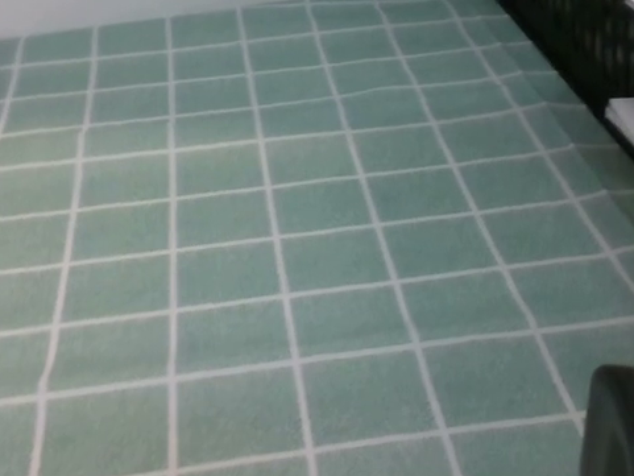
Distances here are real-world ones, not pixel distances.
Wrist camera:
Straight-line distance, the spot at (539, 298) to the spot at (65, 23): 39.8 cm.
From where the picture was taken, the spot at (539, 298) is about 35.5 cm away.
Of the spot at (164, 340) and the spot at (86, 143), the lower depth value goes to the spot at (164, 340).
Judging by eye, the spot at (545, 259) is 37.4 cm from the camera.
The camera is separated from the spot at (285, 455) by 30.4 cm.
In the comparison between the spot at (53, 338) and the spot at (65, 23), the closer to the camera is the spot at (53, 338).
Going straight from the spot at (86, 143) to the spot at (164, 340) covers 17.0 cm.
The distance of the spot at (285, 455) from the spot at (53, 338) is about 12.2 cm.
